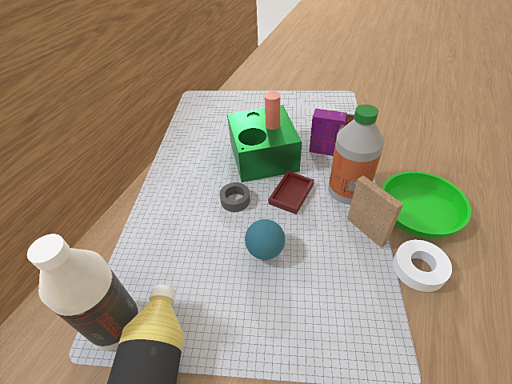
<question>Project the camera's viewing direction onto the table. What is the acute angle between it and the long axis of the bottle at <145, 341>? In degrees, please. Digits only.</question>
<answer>4</answer>
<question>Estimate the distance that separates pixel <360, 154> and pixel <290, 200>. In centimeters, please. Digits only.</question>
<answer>14</answer>
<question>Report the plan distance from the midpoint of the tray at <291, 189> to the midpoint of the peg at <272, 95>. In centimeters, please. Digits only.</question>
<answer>11</answer>
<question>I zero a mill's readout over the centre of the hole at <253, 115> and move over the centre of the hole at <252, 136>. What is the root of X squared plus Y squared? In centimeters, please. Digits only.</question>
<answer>6</answer>
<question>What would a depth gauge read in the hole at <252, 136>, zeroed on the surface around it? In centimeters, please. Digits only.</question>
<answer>3</answer>
